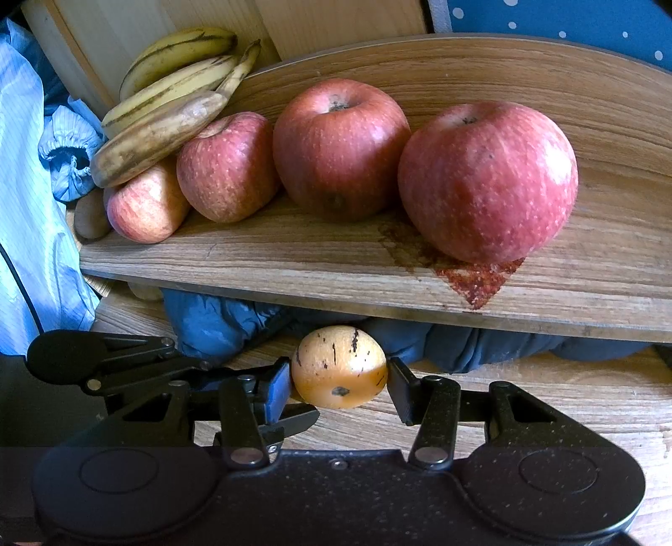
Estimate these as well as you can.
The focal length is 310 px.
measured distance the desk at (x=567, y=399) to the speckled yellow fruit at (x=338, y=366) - 4.9 inches.
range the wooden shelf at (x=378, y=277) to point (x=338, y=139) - 2.3 inches.
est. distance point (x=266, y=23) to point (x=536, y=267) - 7.6 inches.
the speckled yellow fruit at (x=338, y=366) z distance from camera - 4.9 inches.
